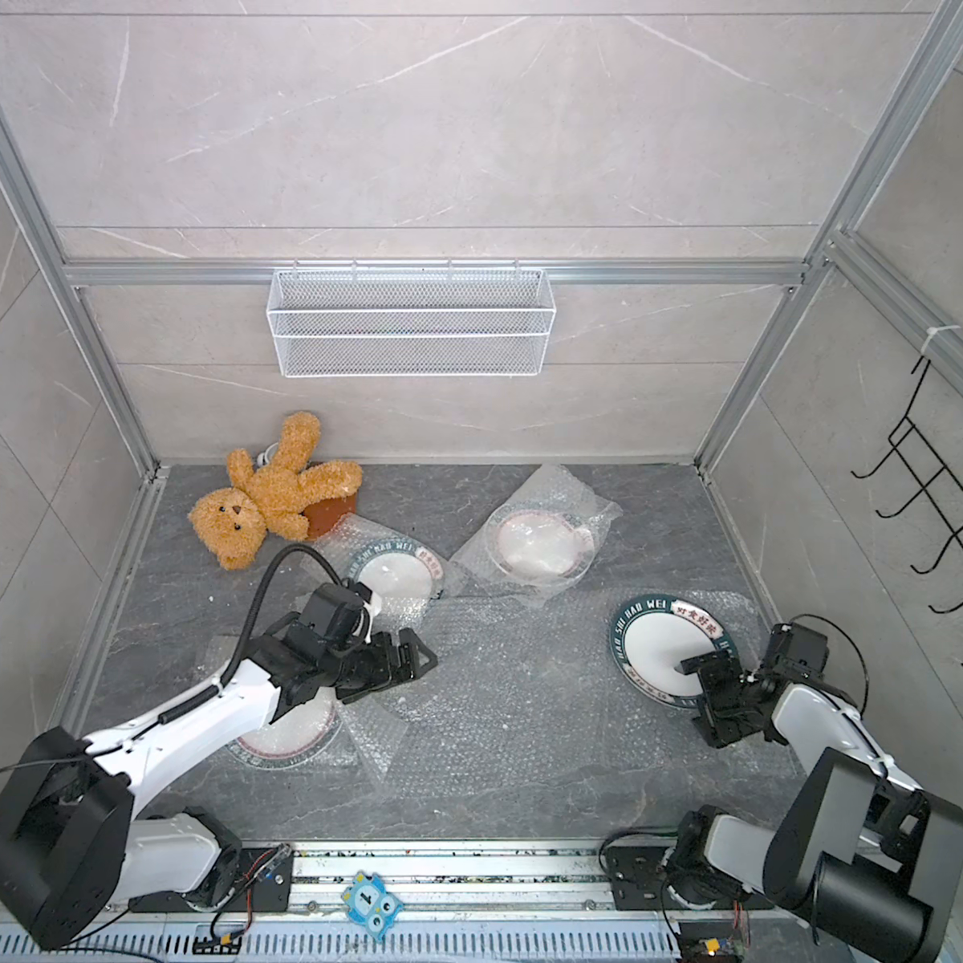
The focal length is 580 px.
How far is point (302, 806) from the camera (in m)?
0.81
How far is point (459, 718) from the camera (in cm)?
87.9
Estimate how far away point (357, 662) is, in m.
0.72
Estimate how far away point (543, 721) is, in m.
0.88
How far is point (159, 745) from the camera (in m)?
0.47
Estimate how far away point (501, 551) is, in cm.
106.5
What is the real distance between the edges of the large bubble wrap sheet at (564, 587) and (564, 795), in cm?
33.3
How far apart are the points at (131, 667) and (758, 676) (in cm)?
88.8
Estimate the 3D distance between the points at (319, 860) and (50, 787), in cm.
43.3
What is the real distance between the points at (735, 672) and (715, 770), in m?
0.15
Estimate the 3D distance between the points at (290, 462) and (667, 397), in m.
0.74
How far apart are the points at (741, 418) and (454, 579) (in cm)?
66.5
